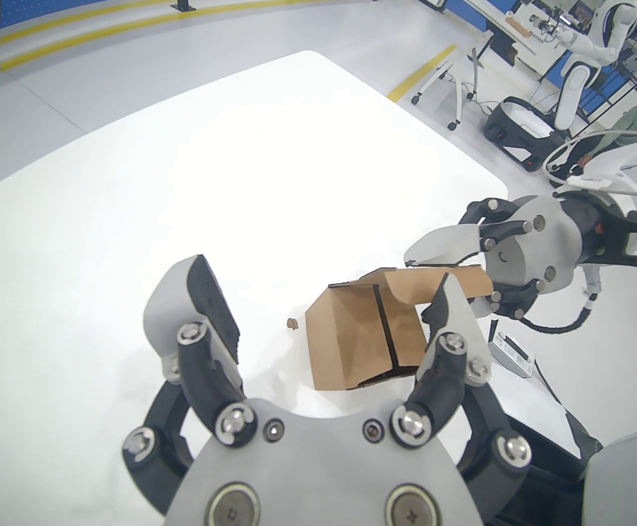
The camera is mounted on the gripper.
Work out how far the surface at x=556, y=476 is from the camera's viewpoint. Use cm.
50.9
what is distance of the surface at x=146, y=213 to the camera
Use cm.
25.7
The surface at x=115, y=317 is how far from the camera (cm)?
20.6
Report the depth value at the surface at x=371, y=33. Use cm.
250.3
